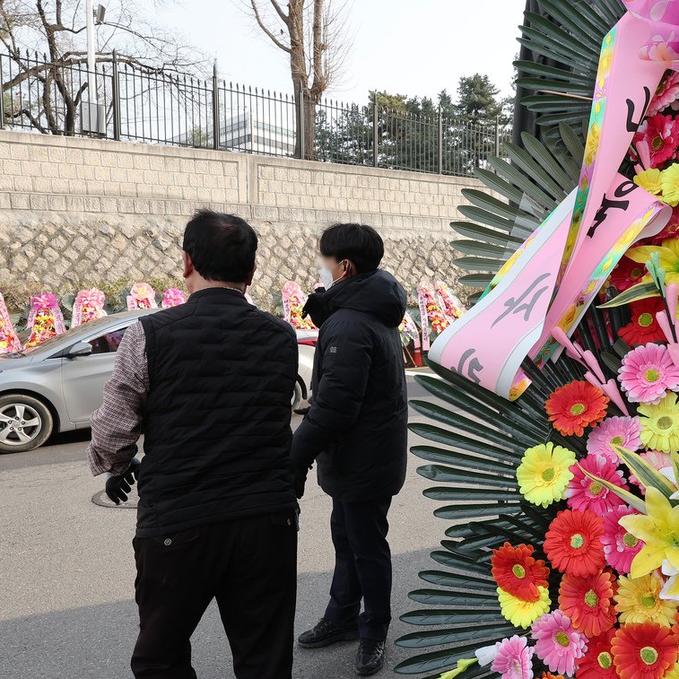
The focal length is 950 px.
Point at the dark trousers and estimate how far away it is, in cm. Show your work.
Pixel: (361, 566)
Endpoints: (360, 502), (363, 638)
Apparent size = √((363 − 360)² + (638 − 502)²) = 136 px
Actual size ≈ 47.5 cm
Distance = focal length × actual size / apparent size = 950 × 47.5 / 136 = 331.8 cm
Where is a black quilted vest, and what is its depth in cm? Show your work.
Pixel: (215, 413)
Endpoints: (200, 524), (230, 290)
Apparent size = √((230 − 200)² + (524 − 290)²) = 236 px
Actual size ≈ 61.3 cm
Distance = focal length × actual size / apparent size = 950 × 61.3 / 236 = 246.8 cm
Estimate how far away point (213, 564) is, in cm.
245.7
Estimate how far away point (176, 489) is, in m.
2.424
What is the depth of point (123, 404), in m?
2.440
